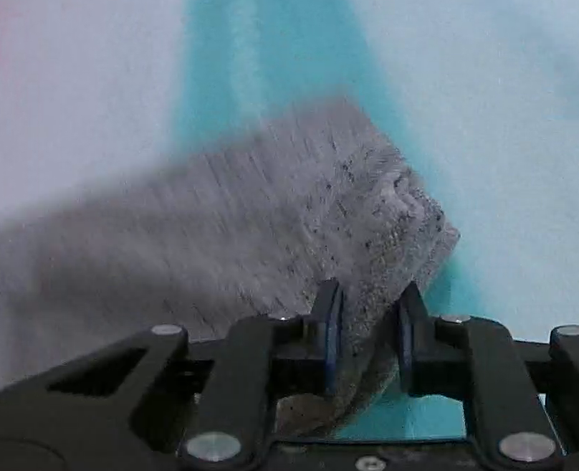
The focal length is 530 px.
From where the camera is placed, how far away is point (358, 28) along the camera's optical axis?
32.8cm

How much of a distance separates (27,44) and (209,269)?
1.086 ft

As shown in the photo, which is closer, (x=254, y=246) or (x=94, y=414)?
(x=94, y=414)

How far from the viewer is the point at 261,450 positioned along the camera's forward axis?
6.1 centimetres

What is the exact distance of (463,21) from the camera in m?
0.316

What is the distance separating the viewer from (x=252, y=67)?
32.3cm

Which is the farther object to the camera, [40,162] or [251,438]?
[40,162]

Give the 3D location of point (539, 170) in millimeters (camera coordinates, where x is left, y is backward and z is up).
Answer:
(-122, -241, 30)

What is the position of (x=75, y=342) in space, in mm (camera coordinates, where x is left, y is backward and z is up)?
(88, -204, -44)

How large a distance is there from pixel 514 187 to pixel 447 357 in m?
0.172

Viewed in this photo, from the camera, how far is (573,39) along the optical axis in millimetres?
290

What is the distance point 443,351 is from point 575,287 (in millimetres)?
144

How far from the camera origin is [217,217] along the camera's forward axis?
0.707 feet

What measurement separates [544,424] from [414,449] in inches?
0.68

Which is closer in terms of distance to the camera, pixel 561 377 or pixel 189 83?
pixel 561 377

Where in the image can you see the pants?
(345, 196)

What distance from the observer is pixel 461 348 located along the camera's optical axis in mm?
93

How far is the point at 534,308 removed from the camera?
0.204 metres
